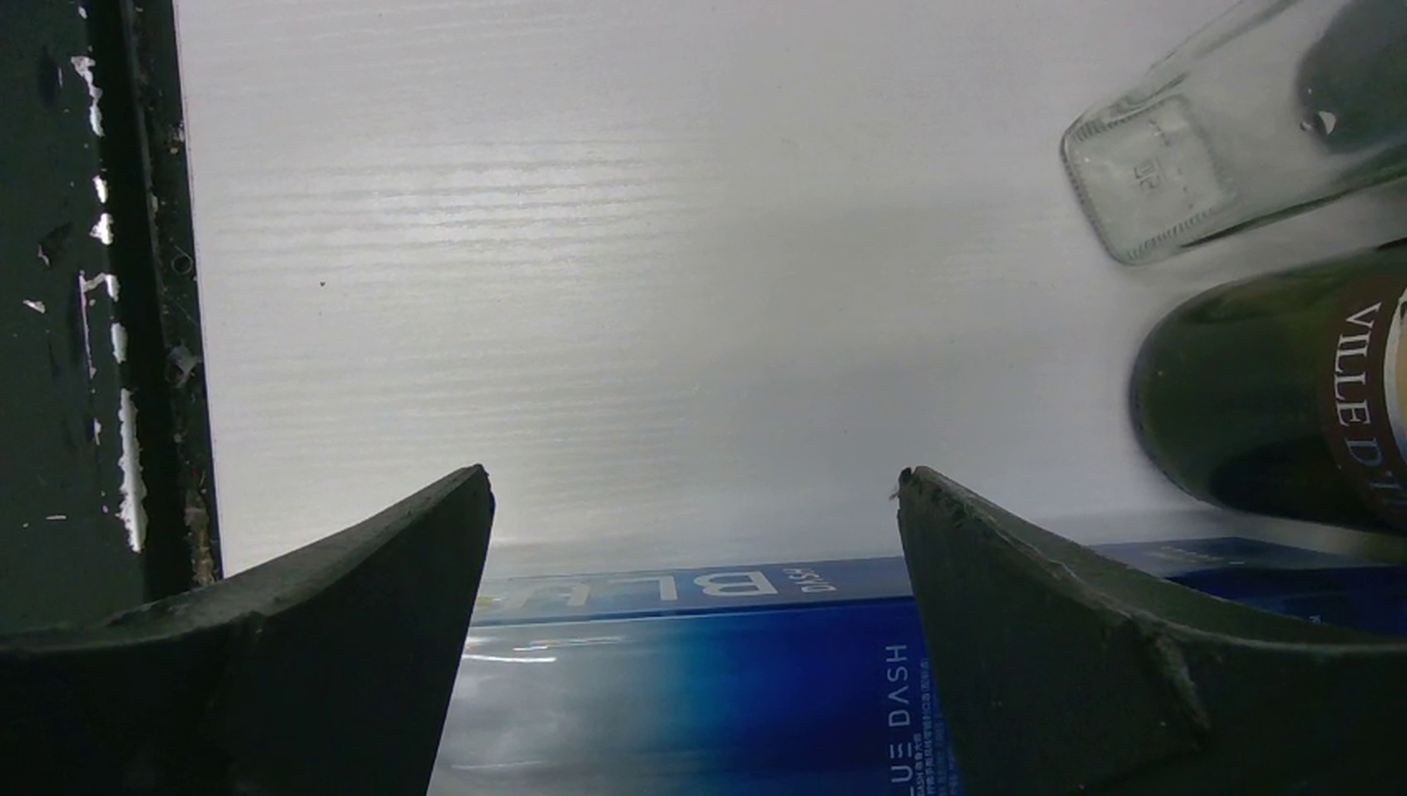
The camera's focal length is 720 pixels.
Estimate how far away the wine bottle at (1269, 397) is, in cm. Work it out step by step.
True span ≈ 6.5 cm
Opposite edges: (1269, 276), (1269, 513)
Span in pixels = 513 - 276 = 237 px
Distance from the camera = focal length * true span / span in pixels = 720 * 6.5 / 237 = 19.7 cm
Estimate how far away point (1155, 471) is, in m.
0.235
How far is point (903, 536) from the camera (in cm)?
14.7
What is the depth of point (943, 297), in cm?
23.2
